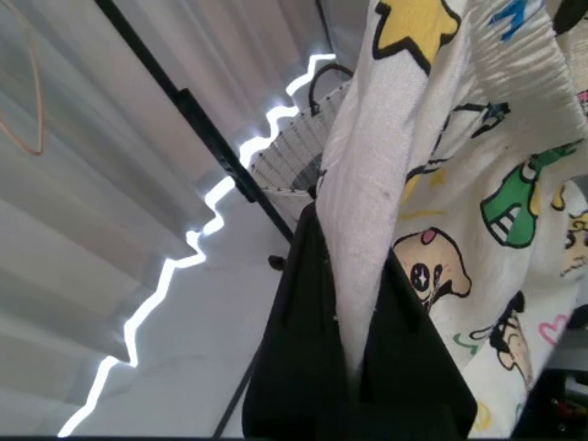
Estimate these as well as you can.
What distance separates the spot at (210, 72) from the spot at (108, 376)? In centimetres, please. 105.3 centimetres or so.
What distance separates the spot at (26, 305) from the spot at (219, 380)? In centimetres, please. 55.0 centimetres or so.
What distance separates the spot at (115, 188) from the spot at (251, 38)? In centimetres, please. 76.7 centimetres or so.
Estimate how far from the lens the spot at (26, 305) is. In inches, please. About 41.0 inches from the camera.
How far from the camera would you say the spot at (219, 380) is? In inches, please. 45.1 inches from the camera.
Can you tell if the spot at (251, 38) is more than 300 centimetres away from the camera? no
